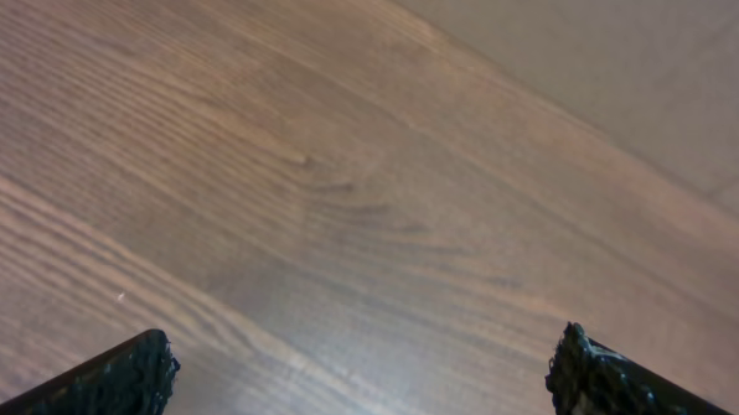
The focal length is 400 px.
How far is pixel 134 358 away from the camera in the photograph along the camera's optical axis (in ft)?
0.265

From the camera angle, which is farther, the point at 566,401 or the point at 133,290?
the point at 133,290

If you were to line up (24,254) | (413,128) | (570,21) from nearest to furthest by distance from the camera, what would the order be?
1. (24,254)
2. (413,128)
3. (570,21)

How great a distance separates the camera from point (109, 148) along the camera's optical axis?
250mm

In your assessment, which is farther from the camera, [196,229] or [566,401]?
[196,229]

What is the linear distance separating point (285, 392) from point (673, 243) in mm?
396

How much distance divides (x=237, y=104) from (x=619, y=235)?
13.95 inches

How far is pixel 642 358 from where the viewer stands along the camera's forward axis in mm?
302

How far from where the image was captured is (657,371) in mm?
302

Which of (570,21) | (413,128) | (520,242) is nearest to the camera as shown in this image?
(520,242)

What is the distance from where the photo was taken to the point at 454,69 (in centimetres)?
42.6

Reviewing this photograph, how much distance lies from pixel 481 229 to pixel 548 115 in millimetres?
201

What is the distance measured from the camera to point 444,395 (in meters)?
0.237

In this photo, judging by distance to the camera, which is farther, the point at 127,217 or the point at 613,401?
the point at 127,217

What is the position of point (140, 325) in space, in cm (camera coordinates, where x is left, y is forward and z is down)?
(11.7, 20.5, 6.1)

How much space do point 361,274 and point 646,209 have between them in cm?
32.6

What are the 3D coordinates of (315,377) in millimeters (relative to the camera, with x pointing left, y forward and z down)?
(29, 219, 93)

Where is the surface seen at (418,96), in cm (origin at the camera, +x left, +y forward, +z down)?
(-4.6, 38.1, -10.5)

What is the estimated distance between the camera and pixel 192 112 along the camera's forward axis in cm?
28.5

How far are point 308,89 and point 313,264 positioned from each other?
15.8 centimetres

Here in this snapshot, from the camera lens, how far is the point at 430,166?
0.336 m

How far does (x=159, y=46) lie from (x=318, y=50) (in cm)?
13.1

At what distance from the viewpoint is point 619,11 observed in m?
0.374
